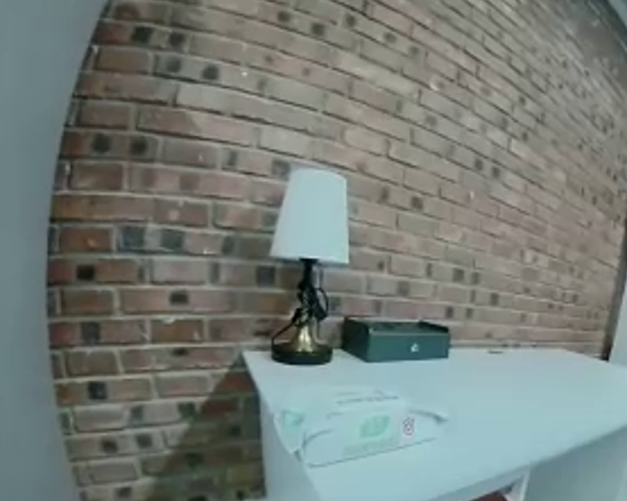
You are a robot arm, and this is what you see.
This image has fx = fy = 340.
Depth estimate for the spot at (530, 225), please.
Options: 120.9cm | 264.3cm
120.9cm
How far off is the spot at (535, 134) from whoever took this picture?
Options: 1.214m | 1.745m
1.214m
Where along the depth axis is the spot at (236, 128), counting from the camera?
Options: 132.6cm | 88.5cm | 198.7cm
88.5cm
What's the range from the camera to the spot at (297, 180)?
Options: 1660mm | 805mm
805mm
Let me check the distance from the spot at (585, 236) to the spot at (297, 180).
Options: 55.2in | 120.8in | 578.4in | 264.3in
55.2in
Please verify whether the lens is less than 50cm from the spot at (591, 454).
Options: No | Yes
No
